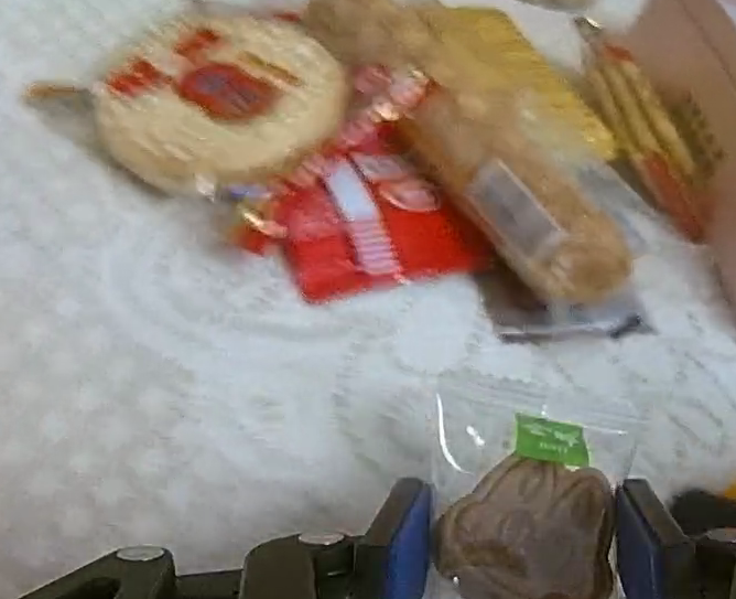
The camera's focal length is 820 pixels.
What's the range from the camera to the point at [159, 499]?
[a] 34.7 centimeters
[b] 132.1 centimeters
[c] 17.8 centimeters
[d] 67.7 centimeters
c
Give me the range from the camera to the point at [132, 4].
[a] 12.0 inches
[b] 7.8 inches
a
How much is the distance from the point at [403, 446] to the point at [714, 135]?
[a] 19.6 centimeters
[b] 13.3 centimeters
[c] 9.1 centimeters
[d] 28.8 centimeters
a
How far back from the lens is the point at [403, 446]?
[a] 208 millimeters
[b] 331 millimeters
a
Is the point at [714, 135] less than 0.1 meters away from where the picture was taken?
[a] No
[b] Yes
a
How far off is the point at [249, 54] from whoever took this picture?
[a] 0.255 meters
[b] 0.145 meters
a
